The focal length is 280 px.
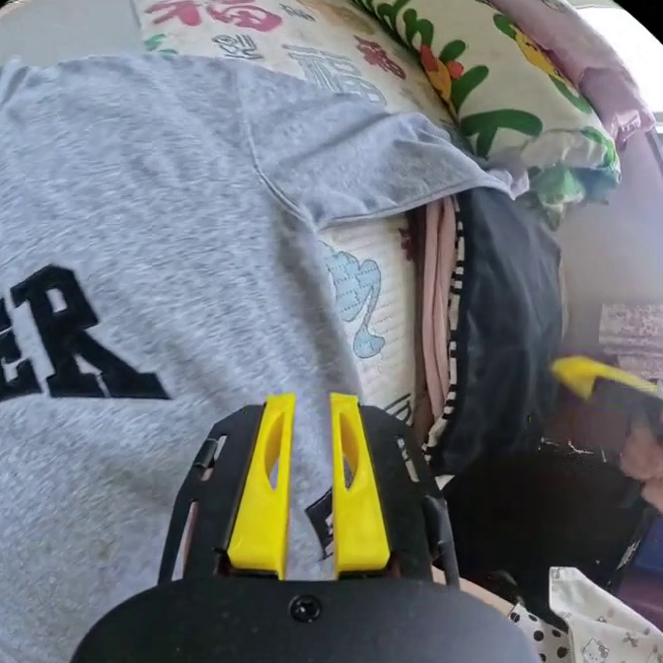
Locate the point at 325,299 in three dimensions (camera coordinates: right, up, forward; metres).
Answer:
(-0.007, 0.036, 0.315)

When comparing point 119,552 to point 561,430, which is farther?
point 561,430

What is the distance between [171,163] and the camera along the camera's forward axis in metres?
0.24

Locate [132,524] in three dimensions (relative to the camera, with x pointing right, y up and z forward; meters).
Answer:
(-0.192, -0.174, 0.176)

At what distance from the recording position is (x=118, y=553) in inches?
6.34

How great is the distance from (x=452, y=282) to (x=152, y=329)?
0.39 m

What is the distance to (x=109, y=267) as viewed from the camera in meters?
0.20

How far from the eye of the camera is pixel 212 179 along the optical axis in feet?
0.88

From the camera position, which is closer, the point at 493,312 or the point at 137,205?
the point at 137,205

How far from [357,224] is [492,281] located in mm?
223

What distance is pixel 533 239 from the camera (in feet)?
1.50

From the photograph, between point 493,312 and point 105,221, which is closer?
point 105,221

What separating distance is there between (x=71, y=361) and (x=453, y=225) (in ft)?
1.64

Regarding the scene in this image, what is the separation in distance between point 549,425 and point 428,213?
0.59 m

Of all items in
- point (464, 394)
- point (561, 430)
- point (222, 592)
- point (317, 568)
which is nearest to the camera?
point (222, 592)

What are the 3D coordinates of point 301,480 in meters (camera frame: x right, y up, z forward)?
(-0.033, -0.166, 0.279)

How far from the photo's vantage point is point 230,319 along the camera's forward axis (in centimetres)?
25.6

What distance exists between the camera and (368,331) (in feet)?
1.18

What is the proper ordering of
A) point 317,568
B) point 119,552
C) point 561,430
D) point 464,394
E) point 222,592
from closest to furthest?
point 222,592 → point 119,552 → point 317,568 → point 464,394 → point 561,430

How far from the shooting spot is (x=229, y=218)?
271 millimetres

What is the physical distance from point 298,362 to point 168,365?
0.14 meters

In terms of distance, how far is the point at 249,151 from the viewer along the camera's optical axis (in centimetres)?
30.3

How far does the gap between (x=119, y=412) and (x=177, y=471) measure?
0.250 feet
